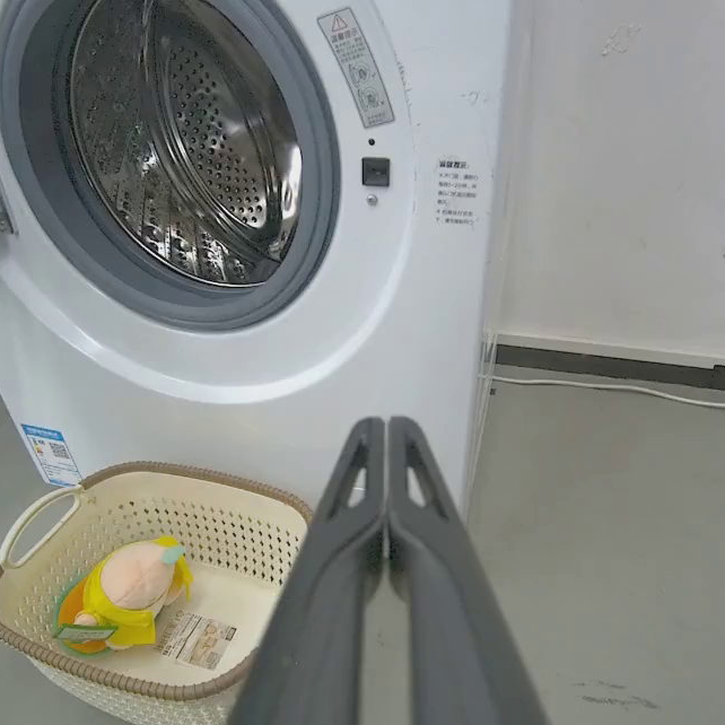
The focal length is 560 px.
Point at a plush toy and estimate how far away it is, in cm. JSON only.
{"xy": [137, 579], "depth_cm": 54.4}
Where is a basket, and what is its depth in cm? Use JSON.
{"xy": [237, 523], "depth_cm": 65.8}
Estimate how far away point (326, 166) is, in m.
0.453
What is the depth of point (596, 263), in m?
0.948
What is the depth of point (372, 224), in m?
0.469
